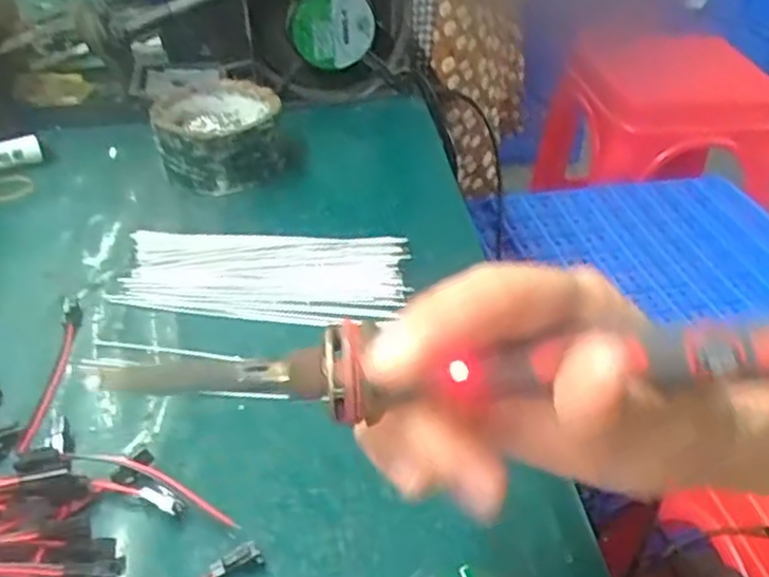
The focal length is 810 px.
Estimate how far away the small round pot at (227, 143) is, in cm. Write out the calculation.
Endpoints: (153, 138), (287, 139)
Real size ≈ 8.9 cm
Size in pixels = √((287 − 153)² + (139 − 138)²) = 134 px
Depth = focal length × real size / size in pixels = 810 × 8.9 / 134 = 53.8 cm
